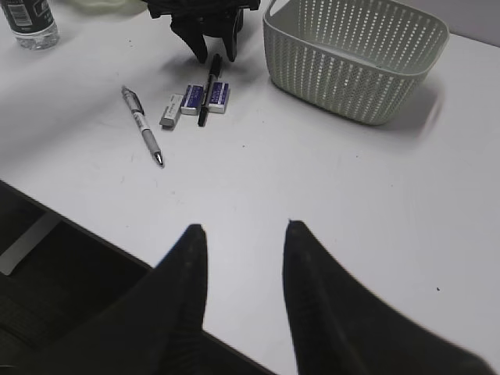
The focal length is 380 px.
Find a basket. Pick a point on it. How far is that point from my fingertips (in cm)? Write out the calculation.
Where the fingertips would meet: pixel (248, 253), depth ≈ 12.1 cm
Basket: pixel (355, 70), depth ≈ 41.4 cm
Ahead = object depth − fingertip depth = 41.4 − 12.1 = 29.3 cm
Right of the fingertips ≈ 11.2 cm
Down from the fingertips ≈ -13.6 cm
Straight-line distance = √(ahead² + right² + down²) = √(29.3² + 11.2² + (-13.6)²) = 34.2 cm
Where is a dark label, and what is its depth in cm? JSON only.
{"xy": [28, 16], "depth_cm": 51.1}
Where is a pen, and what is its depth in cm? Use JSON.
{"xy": [130, 98], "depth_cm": 48.0}
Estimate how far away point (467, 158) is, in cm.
44.8
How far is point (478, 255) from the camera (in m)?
0.370
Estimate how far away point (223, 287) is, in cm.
34.1
